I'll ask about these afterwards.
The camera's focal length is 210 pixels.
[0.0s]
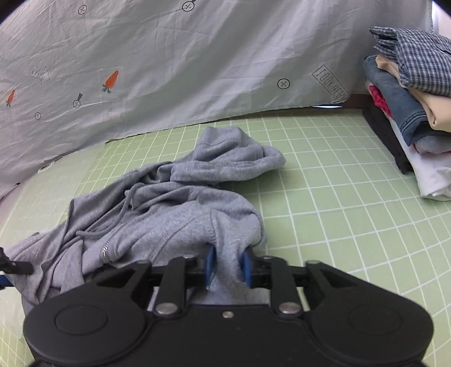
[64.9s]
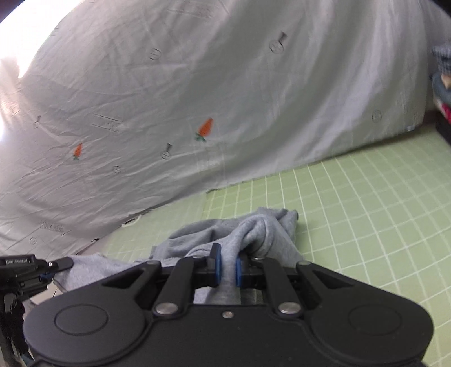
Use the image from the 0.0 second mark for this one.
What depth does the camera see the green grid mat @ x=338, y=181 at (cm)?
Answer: 30.1 cm.
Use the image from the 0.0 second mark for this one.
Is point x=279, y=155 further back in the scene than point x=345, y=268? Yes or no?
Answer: Yes.
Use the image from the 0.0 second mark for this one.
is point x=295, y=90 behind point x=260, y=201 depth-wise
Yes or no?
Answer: Yes.
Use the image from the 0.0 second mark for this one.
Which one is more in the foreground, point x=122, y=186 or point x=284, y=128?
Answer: Point x=122, y=186.
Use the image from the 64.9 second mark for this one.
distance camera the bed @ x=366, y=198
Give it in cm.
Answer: 34.7 cm.
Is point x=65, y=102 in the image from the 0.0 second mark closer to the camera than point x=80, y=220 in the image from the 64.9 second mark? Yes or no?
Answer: Yes.
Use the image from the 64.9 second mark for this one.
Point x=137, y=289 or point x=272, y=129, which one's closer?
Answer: Point x=137, y=289.
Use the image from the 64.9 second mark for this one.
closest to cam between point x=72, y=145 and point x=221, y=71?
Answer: Point x=221, y=71.
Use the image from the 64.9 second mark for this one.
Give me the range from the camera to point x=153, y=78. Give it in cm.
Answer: 43.6 cm.
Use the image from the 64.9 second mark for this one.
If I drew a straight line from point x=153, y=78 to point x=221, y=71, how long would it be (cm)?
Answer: 17.0 cm.
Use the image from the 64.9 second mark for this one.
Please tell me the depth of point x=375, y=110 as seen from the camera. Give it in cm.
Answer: 37.4 cm.
